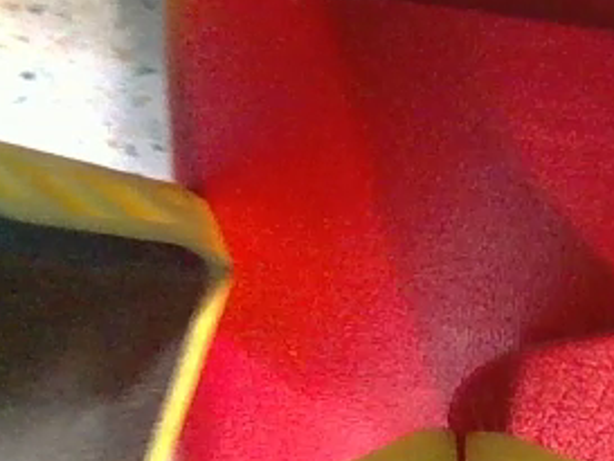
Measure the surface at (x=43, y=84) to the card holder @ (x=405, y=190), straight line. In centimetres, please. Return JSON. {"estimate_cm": 7.2}
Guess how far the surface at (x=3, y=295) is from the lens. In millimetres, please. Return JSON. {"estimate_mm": 69}
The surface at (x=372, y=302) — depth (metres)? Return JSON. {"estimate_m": 0.113}
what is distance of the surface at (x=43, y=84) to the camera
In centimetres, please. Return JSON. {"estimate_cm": 15.0}
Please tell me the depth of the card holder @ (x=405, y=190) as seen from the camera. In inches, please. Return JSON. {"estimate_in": 4.2}
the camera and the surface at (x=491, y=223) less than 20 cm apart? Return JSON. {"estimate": true}
